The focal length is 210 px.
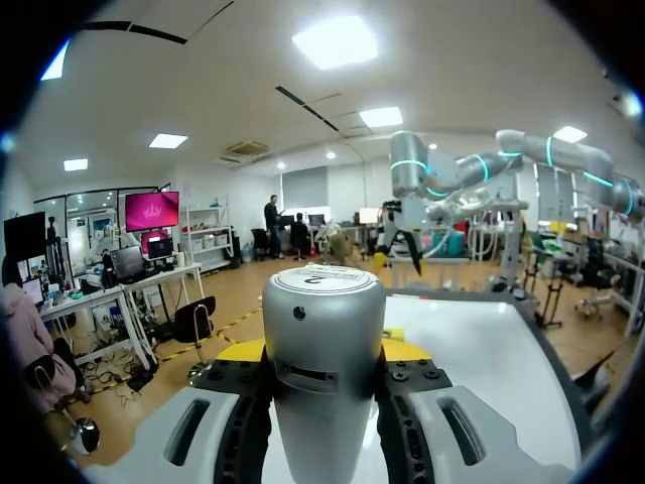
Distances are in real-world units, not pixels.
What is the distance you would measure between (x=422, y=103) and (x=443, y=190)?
9.002 ft

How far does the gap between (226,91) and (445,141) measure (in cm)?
391.1

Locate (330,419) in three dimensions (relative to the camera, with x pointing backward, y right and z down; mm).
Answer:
(-72, 1, 75)

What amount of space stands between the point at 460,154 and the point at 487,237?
203.2 centimetres

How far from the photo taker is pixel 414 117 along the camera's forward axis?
2740mm

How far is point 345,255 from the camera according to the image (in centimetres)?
394.0

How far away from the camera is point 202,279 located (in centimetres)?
380.3

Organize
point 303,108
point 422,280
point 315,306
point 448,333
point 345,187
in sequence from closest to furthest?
point 315,306, point 448,333, point 303,108, point 422,280, point 345,187

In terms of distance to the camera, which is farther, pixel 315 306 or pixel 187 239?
pixel 187 239

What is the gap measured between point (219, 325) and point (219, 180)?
3818 millimetres

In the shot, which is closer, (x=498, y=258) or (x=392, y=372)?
(x=392, y=372)

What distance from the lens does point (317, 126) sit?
319.5cm

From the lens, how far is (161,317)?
6.823 feet

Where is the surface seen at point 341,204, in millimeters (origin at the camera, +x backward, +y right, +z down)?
(-5277, 338, -1147)

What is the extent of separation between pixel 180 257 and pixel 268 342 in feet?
6.49

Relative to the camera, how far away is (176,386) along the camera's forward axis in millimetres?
1025

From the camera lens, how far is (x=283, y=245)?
5.55 meters

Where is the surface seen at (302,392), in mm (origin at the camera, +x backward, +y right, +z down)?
(-73, -10, 58)

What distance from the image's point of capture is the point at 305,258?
5.42m

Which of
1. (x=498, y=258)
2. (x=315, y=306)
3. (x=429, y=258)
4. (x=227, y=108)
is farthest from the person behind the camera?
(x=498, y=258)

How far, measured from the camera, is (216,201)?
4.52m

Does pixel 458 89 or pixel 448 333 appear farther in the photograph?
pixel 458 89

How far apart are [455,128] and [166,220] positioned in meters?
4.52
